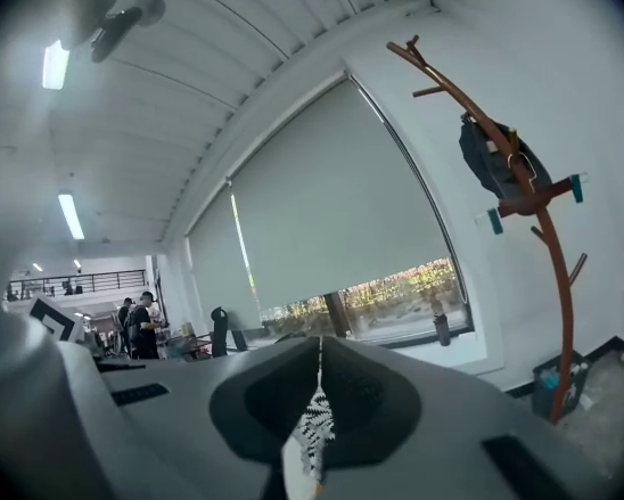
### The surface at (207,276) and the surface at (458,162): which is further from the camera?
the surface at (207,276)

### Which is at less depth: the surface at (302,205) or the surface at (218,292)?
the surface at (302,205)

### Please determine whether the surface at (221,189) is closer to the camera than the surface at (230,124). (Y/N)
N

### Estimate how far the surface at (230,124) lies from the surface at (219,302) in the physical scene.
2.20 m

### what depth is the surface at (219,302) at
2.19 m

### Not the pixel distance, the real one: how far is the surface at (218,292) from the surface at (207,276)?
0.37 m

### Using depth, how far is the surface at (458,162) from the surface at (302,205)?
1.07 m

